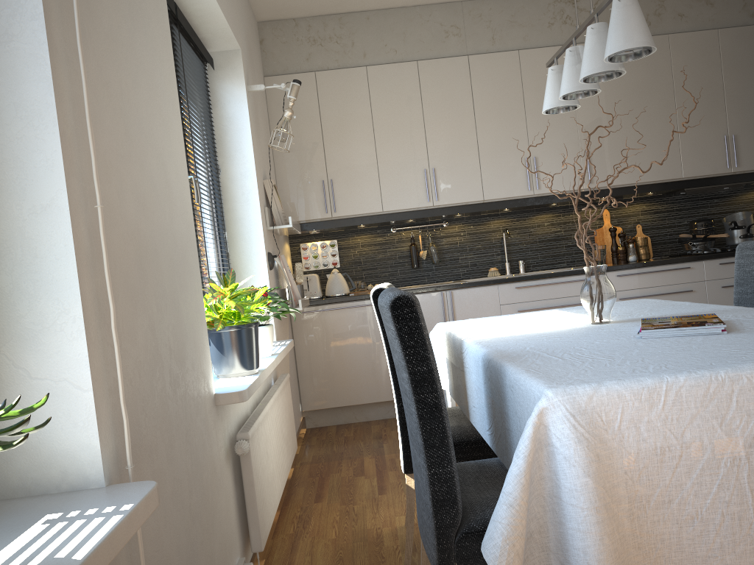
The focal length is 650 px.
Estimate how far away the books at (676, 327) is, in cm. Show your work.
Edges: (640, 328), (724, 323)
Real span ~ 22.6 cm
Span in the image = sqrt((724 - 640)**2 + (328 - 323)**2) = 84 px
Distance = focal length * real span / span in the image = 650 * 22.6 / 84 = 174.9 cm
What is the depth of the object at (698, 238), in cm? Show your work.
Edges: (678, 238), (715, 239)
Real span ~ 27.5 cm
Span in the image = sqrt((715 - 678)**2 + (239 - 238)**2) = 37 px
Distance = focal length * real span / span in the image = 650 * 27.5 / 37 = 483.1 cm
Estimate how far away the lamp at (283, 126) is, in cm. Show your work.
Edges: (284, 82), (284, 151)
Real span ~ 38.4 cm
Span in the image = 151 - 82 = 69 px
Distance = focal length * real span / span in the image = 650 * 38.4 / 69 = 361.7 cm
